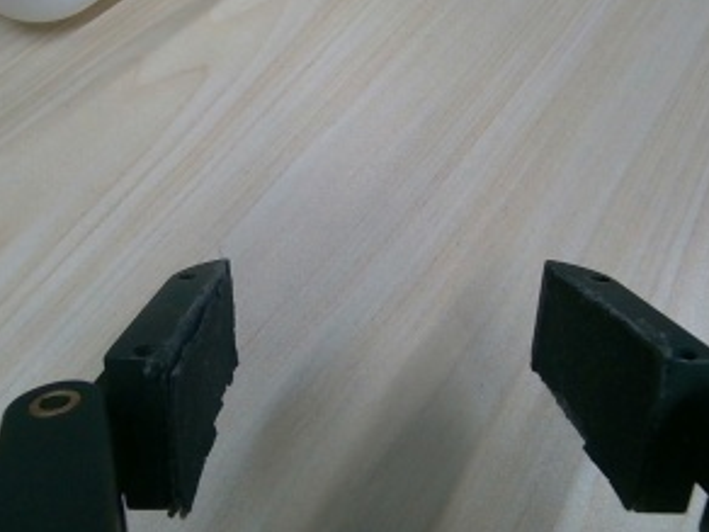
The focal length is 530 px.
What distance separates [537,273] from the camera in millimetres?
142

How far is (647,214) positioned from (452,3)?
0.327 ft

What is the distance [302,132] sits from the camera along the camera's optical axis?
0.529 feet

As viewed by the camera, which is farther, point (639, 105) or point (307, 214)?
point (639, 105)

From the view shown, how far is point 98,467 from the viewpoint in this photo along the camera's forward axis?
0.055 meters

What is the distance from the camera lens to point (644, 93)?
0.560ft

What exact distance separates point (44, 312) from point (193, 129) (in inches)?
2.66

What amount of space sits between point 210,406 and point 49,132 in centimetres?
12.3

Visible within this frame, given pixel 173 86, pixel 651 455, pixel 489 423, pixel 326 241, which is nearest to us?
pixel 651 455

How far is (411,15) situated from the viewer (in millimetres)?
185

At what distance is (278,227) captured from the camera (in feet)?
0.481

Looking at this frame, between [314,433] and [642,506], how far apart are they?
70 millimetres

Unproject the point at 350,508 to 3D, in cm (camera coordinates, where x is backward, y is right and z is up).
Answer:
(-11.6, -0.1, -5.4)

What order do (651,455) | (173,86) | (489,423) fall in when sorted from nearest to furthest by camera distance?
(651,455)
(489,423)
(173,86)

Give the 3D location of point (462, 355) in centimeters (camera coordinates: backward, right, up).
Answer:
(-13.2, 2.7, -2.2)

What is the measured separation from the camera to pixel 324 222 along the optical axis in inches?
5.81

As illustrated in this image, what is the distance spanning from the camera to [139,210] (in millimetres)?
148

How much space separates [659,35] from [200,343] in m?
0.188

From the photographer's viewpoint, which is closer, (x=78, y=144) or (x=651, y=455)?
(x=651, y=455)

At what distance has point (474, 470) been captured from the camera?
12.0cm

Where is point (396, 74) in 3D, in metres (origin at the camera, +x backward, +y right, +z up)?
(-0.173, 0.014, 0.063)

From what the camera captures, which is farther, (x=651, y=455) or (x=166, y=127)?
(x=166, y=127)
